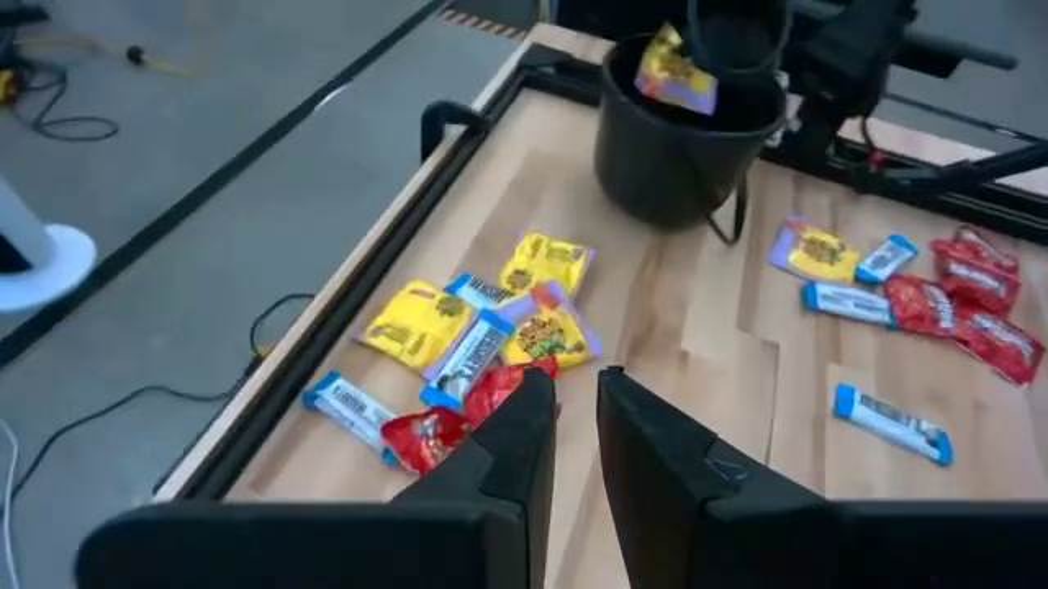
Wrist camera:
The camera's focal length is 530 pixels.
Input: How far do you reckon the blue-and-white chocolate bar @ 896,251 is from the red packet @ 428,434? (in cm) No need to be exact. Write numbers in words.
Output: fifty-three centimetres
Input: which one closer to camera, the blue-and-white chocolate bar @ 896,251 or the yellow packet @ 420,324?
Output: the yellow packet
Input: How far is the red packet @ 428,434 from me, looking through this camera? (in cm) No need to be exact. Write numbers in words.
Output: thirty-seven centimetres
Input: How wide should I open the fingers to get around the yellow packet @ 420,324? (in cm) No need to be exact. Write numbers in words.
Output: seven centimetres
